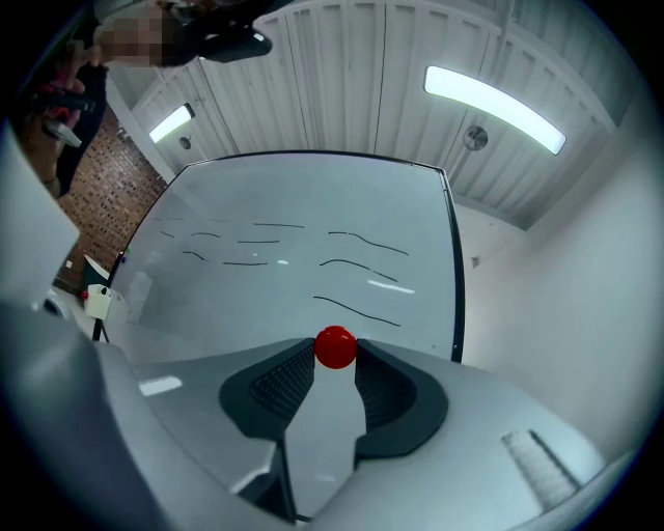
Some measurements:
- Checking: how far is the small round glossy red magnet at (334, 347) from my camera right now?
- Maybe 3.9 in.
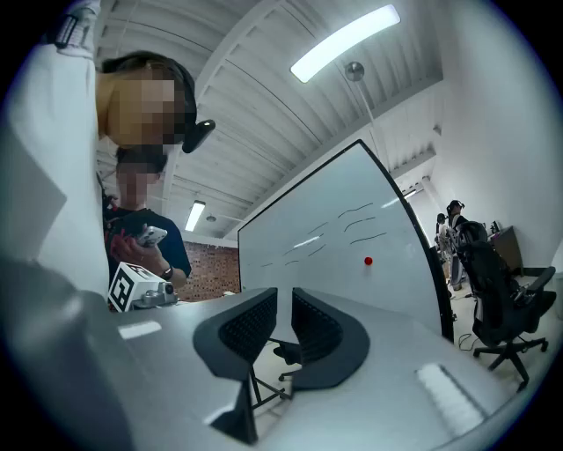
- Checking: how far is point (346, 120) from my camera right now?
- Maybe 56.1 in.
